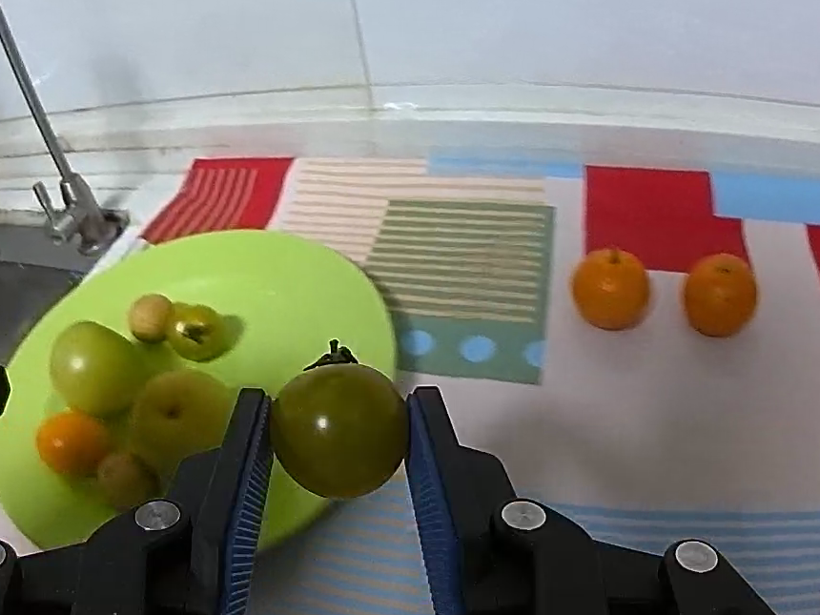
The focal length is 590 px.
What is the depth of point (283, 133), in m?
0.432
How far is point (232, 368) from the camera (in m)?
0.296
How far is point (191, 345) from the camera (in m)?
0.291
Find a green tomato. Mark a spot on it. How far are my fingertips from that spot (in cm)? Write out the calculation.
Where the fingertips would meet: at (342, 408), depth ≈ 12.9 cm
Green tomato: at (341, 430), depth ≈ 10.5 cm
Ahead = object depth - fingertip depth = 10.5 - 12.9 = -2.4 cm
Right of the fingertips ≈ 0.0 cm
Down from the fingertips ≈ -0.3 cm
Straight-line distance = √(ahead² + right² + down²) = √((-2.4)² + 0.0² + (-0.3)²) = 2.4 cm
